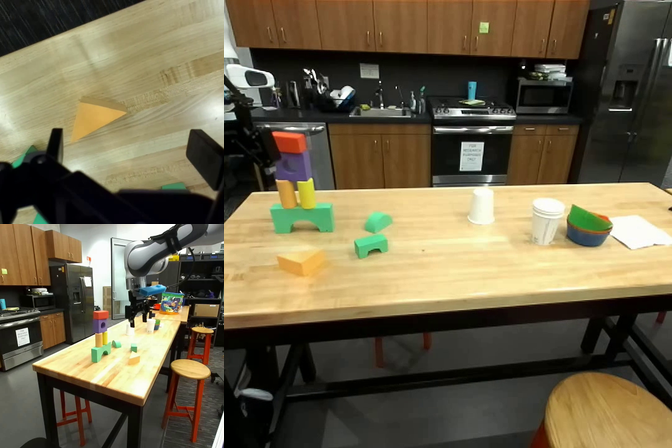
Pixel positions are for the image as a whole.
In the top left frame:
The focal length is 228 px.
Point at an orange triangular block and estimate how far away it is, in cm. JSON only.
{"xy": [96, 116], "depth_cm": 34.5}
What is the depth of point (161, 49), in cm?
34.4
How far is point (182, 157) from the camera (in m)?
0.391
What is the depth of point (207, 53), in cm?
33.9
